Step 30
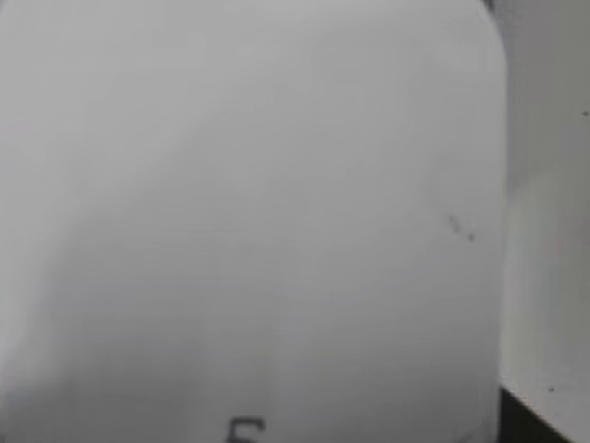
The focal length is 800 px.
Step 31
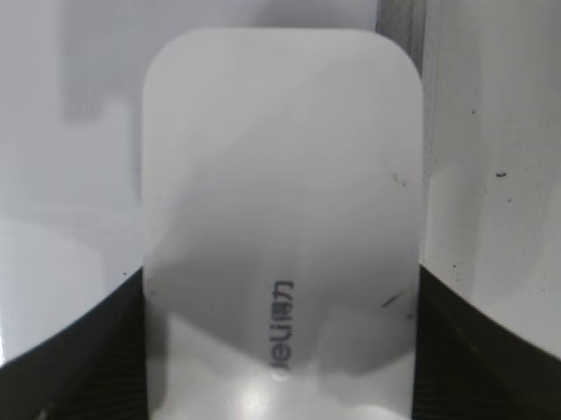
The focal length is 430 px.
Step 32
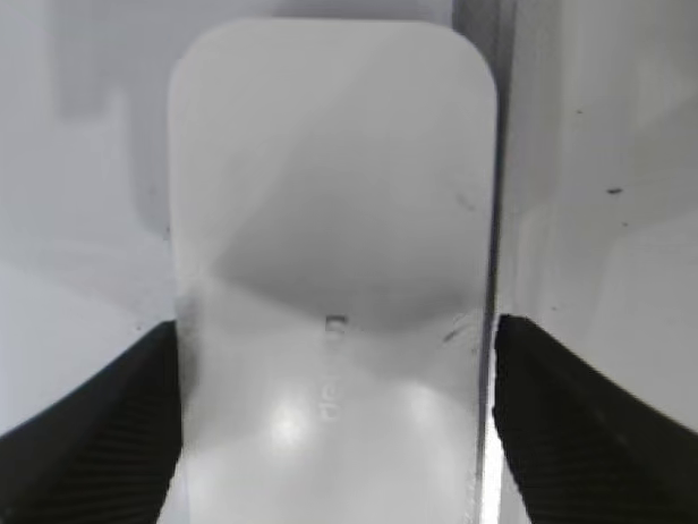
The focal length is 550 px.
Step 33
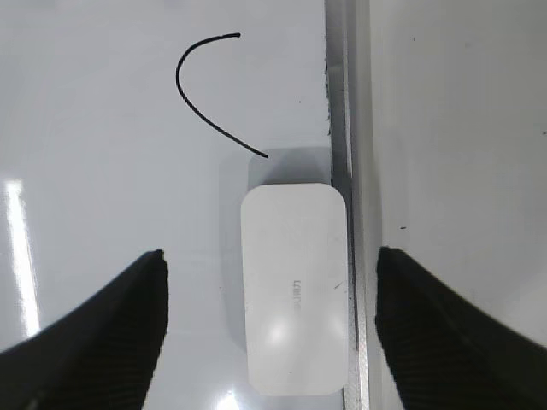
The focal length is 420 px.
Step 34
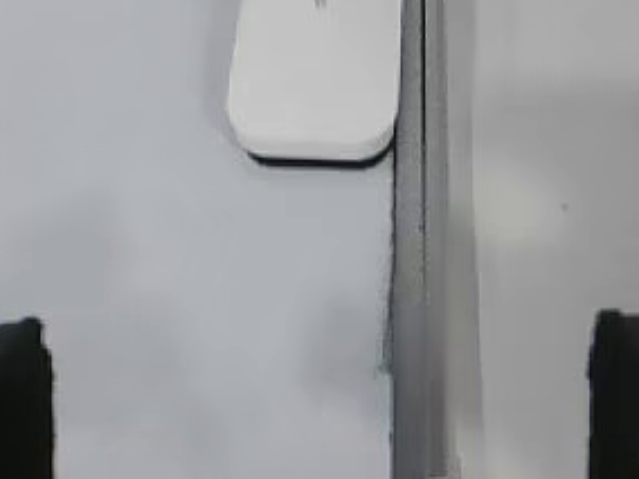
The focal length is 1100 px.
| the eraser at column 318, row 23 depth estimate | 17.7in |
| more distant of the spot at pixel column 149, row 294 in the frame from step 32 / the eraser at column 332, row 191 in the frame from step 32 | the spot at pixel column 149, row 294 in the frame from step 32 |
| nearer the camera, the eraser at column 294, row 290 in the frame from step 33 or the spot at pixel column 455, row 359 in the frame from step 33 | the spot at pixel column 455, row 359 in the frame from step 33 |
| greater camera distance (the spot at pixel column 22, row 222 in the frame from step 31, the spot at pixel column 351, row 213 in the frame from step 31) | the spot at pixel column 22, row 222 in the frame from step 31 |
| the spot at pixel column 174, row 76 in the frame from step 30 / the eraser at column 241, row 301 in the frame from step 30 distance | 1.1in |
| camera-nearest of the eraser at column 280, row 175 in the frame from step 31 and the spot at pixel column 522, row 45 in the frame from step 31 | the eraser at column 280, row 175 in the frame from step 31 |
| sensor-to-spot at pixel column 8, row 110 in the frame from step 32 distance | 5.0in |
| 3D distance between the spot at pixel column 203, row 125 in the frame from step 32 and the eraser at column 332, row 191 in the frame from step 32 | 1.0in |
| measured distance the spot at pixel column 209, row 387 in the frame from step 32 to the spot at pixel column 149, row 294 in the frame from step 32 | 1.6in |
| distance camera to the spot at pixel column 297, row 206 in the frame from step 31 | 3.7in |
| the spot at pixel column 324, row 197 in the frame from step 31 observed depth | 3.7in |
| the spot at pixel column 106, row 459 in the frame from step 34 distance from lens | 14.0in |
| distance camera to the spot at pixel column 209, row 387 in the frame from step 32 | 4.4in |
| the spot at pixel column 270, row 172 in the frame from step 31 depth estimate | 3.7in |
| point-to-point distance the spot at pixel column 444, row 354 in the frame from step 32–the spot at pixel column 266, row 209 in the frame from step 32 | 1.8in |
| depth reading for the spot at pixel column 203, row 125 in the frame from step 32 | 3.9in |
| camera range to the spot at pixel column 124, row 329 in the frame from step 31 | 3.3in |
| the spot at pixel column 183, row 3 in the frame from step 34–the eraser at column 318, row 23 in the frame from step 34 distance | 2.4in |
